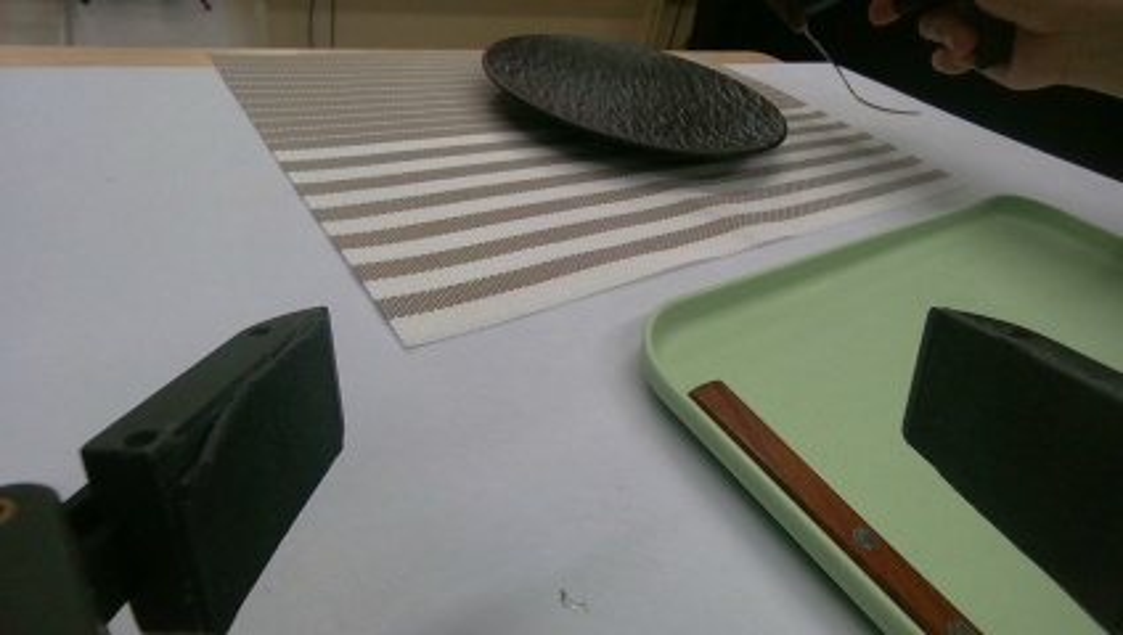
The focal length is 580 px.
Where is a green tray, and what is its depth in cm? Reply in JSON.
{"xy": [801, 332], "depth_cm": 23.7}
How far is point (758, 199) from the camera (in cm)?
33.9
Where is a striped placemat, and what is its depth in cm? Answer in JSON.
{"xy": [493, 218], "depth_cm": 26.6}
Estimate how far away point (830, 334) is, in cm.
24.0
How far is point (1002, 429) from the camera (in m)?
0.08
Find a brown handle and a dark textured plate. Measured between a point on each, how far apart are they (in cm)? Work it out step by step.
Brown handle: at (872, 551), depth: about 14.8 cm
Dark textured plate: at (636, 96), depth: about 42.0 cm
Gap in the image plane: about 22.4 cm
Depth gap = 42.0 - 14.8 = 27.2 cm
Total distance = sqrt(gap in the image plane^2 + depth gap^2) = sqrt(22.4^2 + 27.2^2) = 35.2 cm
